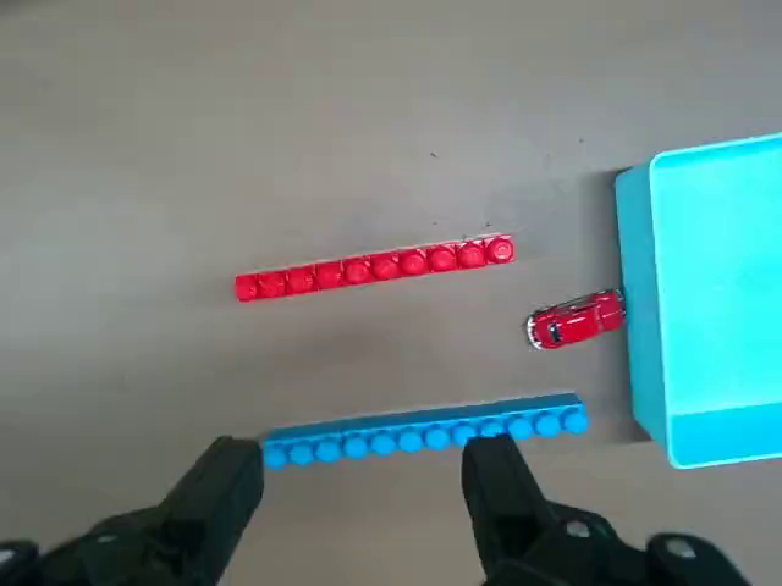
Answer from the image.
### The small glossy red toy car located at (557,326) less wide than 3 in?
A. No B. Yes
B

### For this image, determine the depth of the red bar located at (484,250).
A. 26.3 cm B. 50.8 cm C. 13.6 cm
B

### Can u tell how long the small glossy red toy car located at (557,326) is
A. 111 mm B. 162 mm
A

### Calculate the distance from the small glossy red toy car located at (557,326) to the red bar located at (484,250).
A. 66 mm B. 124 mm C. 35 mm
B

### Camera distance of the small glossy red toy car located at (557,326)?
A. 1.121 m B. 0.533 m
B

